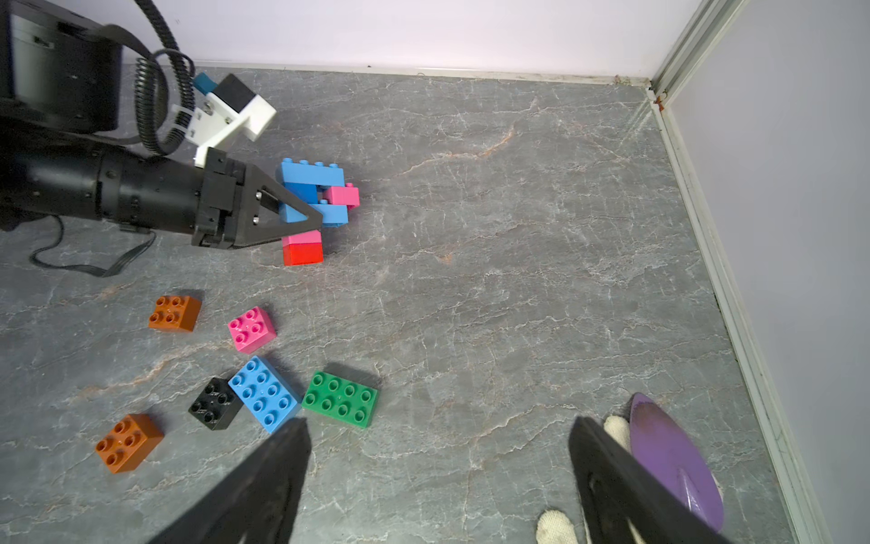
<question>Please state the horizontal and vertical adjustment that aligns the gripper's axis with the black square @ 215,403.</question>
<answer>Left by 20.7 cm, down by 14.5 cm.</answer>
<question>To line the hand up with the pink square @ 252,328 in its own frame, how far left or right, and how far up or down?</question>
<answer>Left by 18.7 cm, down by 10.1 cm.</answer>
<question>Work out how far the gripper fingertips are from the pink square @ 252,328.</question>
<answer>27.9 cm.</answer>
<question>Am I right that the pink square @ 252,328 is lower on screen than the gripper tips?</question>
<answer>No.</answer>
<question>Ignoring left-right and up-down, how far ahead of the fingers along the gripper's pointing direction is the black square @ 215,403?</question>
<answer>13.4 cm.</answer>
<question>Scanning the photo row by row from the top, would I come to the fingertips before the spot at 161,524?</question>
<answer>Yes.</answer>
